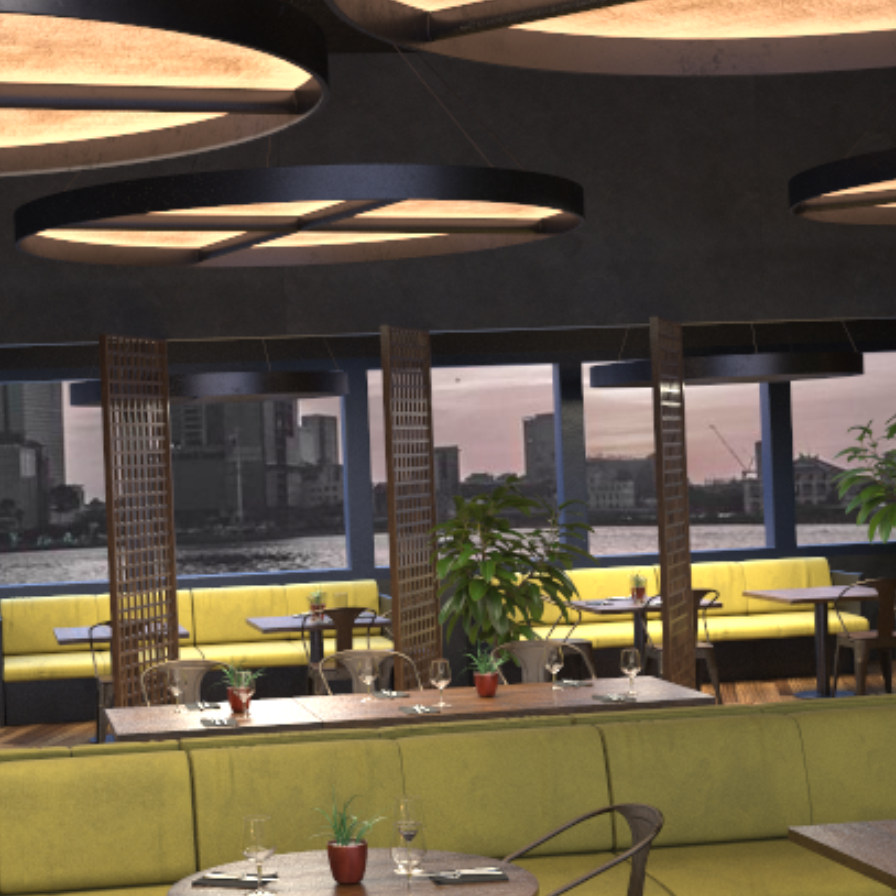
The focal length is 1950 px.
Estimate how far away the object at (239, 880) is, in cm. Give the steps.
Endpoints: (194, 877), (272, 883)
Physical span ≈ 21.8 cm
Span in the image = √((272 - 194)² + (883 - 877)²) = 78 px
Distance = focal length × physical span / span in the image = 1950 × 21.8 / 78 = 545.0 cm
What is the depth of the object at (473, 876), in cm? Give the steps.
Endpoints: (426, 877), (506, 873)
Physical span ≈ 21.8 cm
Span in the image = √((506 - 426)² + (877 - 873)²) = 80 px
Distance = focal length × physical span / span in the image = 1950 × 21.8 / 80 = 531.4 cm
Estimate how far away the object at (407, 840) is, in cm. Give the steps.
Endpoints: (411, 797), (405, 876)
Physical span ≈ 22.3 cm
Span in the image = √((411 - 405)² + (876 - 797)²) = 79 px
Distance = focal length × physical span / span in the image = 1950 × 22.3 / 79 = 550.4 cm
